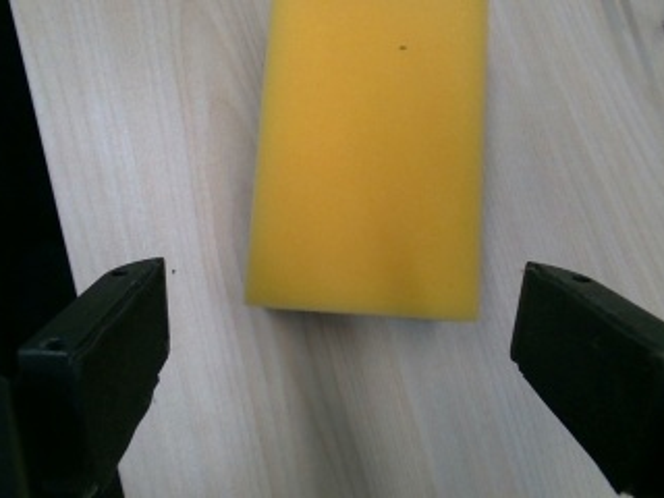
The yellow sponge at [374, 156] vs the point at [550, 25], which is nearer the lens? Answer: The yellow sponge at [374, 156].
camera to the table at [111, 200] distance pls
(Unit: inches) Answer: 6.4 inches.
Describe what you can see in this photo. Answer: A yellow rectangular sponge lies on a light surface with a streaky grain. Two black gripper fingers reach in from the left and right sides, with the sponge beyond them. A dark area is visible along the left edge.
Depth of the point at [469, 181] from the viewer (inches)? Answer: 5.5 inches.
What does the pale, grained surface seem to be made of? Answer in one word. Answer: Wood
